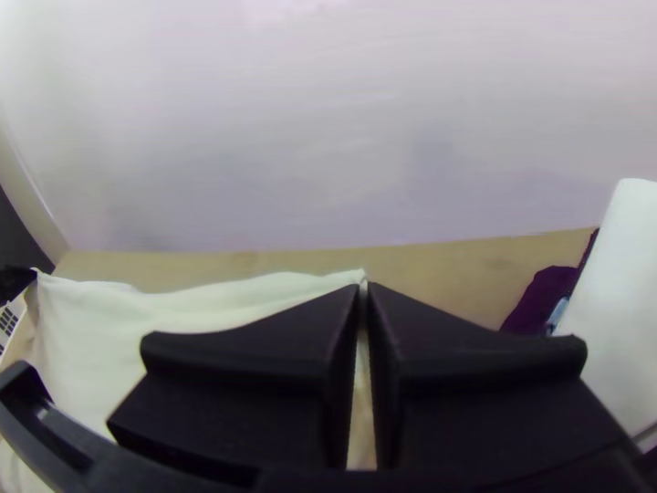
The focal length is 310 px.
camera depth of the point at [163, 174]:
50.8 centimetres
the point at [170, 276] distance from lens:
41.1 centimetres
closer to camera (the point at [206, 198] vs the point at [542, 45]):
The point at [542, 45]
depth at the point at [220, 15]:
29.7 centimetres
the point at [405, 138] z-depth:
37.5 centimetres
